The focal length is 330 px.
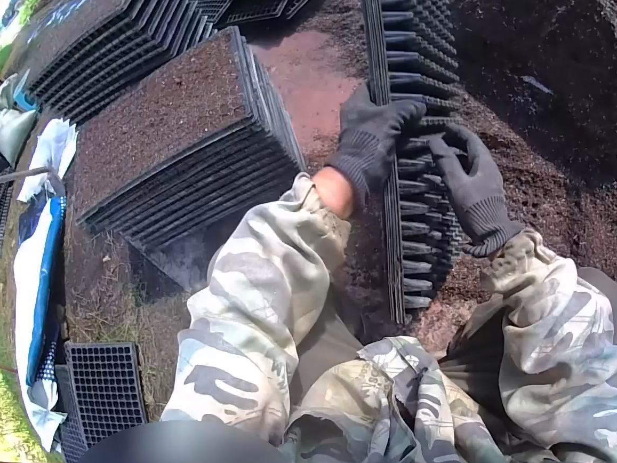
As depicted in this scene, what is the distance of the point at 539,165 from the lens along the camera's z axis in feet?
2.066

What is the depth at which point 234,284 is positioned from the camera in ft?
0.928

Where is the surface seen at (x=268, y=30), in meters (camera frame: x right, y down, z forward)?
(-0.171, -0.750, 1.060)

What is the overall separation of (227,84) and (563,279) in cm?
61.9

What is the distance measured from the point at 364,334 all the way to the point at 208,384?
48.4cm

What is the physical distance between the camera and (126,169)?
623 mm

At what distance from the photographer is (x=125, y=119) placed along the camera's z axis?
0.657 meters

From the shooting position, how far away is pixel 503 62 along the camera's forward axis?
2.146ft

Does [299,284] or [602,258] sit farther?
[602,258]

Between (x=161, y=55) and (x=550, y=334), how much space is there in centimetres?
96.8

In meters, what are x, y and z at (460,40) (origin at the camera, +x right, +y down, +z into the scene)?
(0.376, -0.497, 0.674)

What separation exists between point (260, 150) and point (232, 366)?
0.522m

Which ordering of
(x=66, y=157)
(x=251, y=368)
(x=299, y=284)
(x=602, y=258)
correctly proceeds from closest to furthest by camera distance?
1. (x=251, y=368)
2. (x=299, y=284)
3. (x=602, y=258)
4. (x=66, y=157)

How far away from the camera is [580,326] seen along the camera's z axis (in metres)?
0.214

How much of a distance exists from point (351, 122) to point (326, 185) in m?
0.073

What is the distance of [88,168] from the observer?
672mm

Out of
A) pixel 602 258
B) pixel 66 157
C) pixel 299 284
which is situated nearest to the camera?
pixel 299 284

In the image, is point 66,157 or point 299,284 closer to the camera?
point 299,284

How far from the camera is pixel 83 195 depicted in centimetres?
67.0

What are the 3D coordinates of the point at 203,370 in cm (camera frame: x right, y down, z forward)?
(-8.6, 10.9, 23.4)

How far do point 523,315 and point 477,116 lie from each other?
59.0 centimetres

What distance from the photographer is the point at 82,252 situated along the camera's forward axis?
118.4 centimetres

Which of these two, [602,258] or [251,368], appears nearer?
[251,368]
